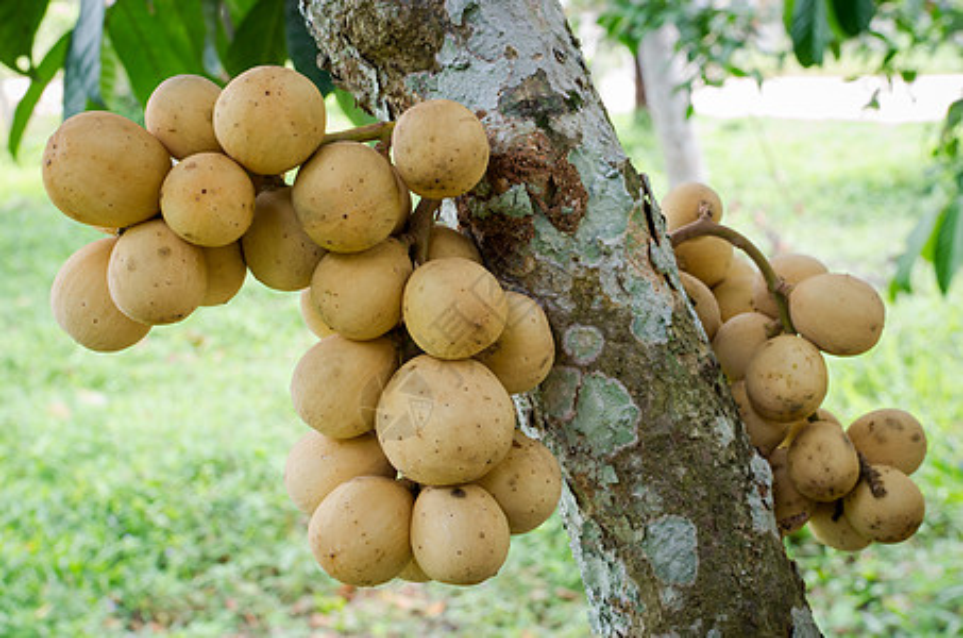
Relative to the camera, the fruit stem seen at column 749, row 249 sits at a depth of 48.5 centimeters.
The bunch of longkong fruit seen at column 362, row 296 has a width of 17.0 centimeters.
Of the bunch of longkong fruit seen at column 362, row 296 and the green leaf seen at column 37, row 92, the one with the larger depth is the green leaf.
